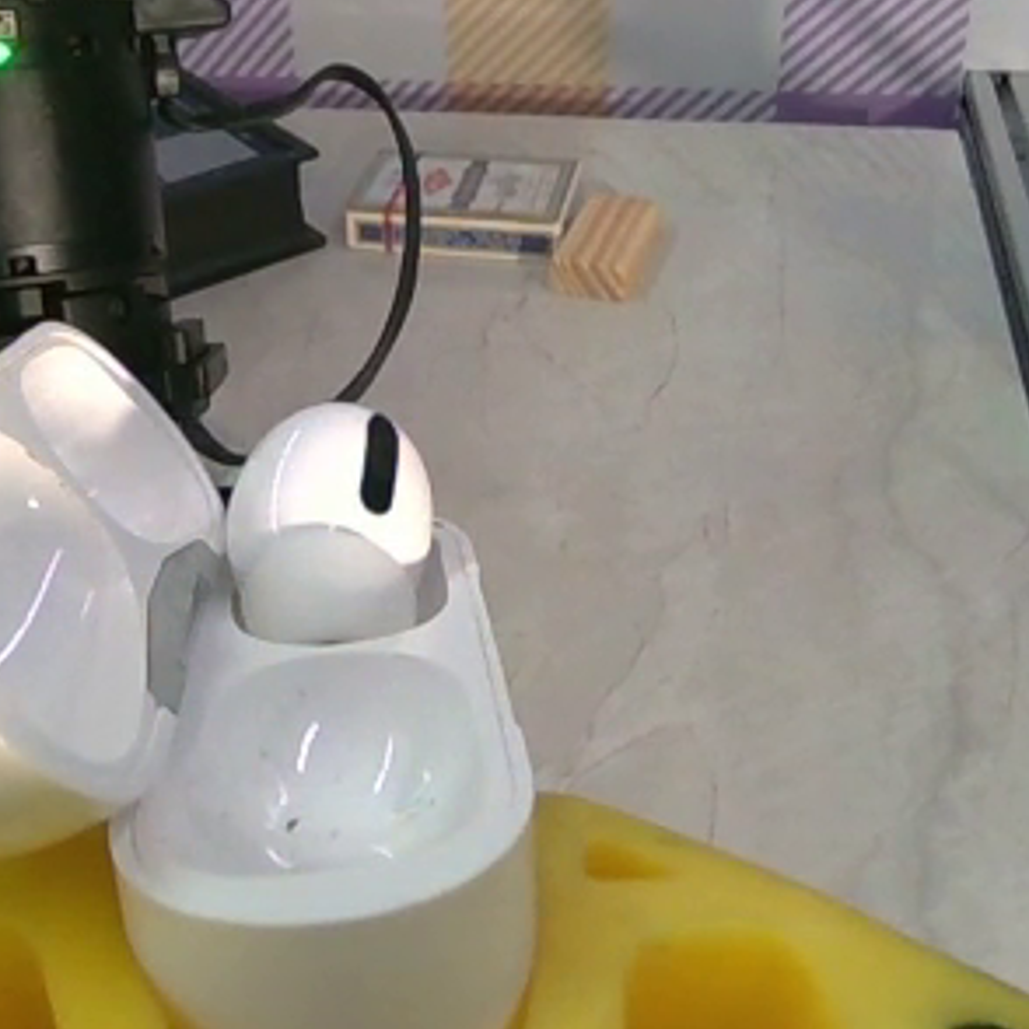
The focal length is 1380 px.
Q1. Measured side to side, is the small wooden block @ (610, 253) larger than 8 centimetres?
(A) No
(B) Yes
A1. A

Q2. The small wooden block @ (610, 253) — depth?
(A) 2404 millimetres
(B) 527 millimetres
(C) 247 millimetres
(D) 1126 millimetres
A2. B

